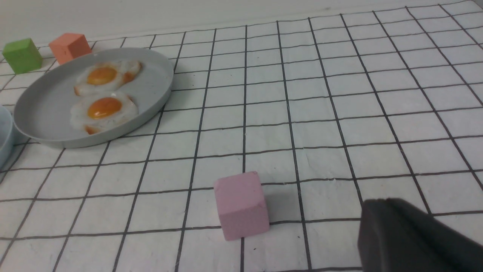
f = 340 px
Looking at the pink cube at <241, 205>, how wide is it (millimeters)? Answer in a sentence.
The real width of the pink cube at <241, 205> is roughly 34 millimeters.

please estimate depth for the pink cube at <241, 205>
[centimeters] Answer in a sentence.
Seen from the camera, the pink cube at <241, 205> lies at a depth of 24.1 centimeters.

